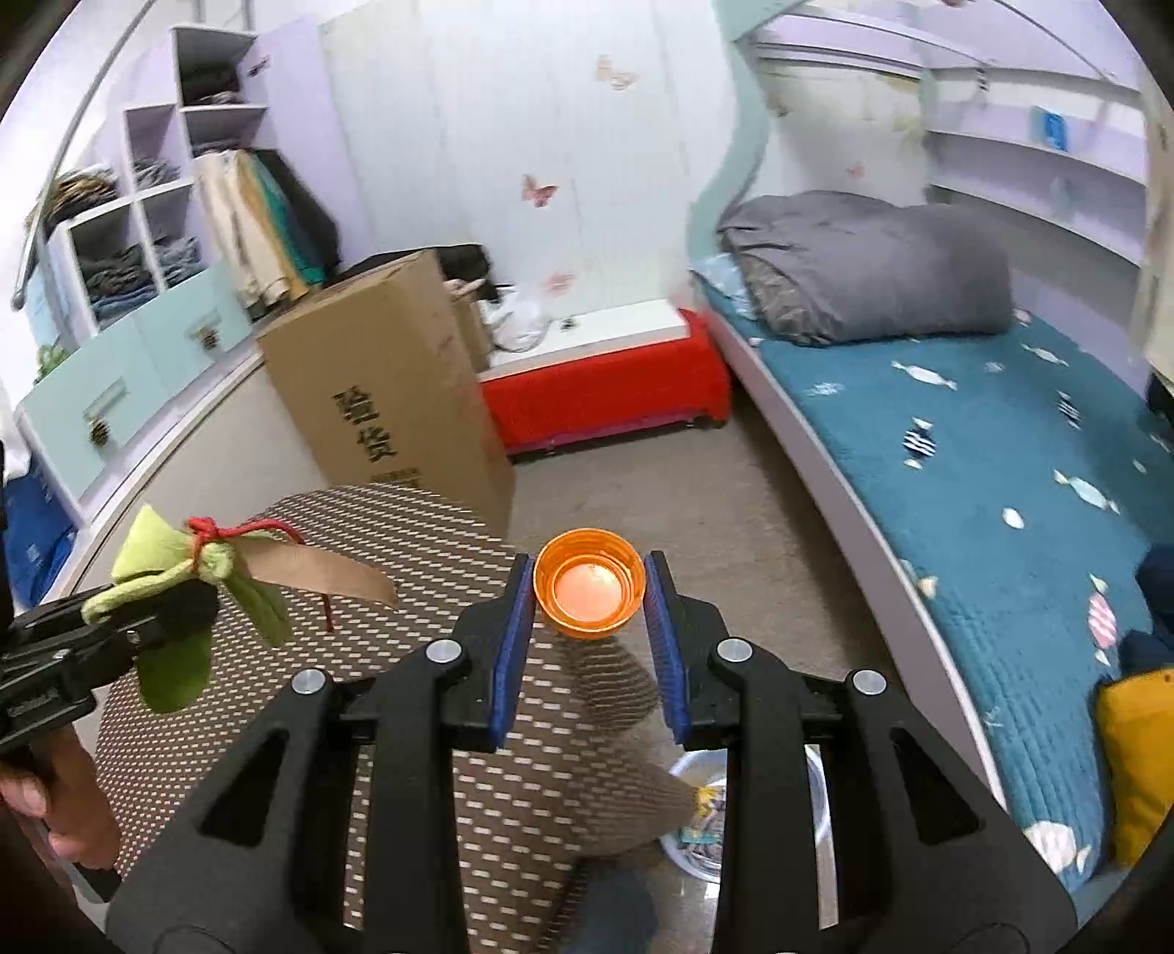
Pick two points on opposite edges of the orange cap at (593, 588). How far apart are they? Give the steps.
True size ≈ 3.0 cm
Edges: (561, 534), (618, 629)
Size in the image = √((618 − 561)² + (629 − 534)²) = 111 px
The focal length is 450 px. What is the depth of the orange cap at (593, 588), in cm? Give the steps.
Distance = focal length × true size / size in the image = 450 × 3.0 / 111 = 12.2 cm
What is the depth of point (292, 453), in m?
1.04
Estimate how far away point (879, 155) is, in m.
1.22
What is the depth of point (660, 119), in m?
1.23
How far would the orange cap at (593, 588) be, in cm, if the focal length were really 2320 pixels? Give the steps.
Distance = focal length × true size / size in the image = 2320 × 3.0 / 111 = 62.7 cm
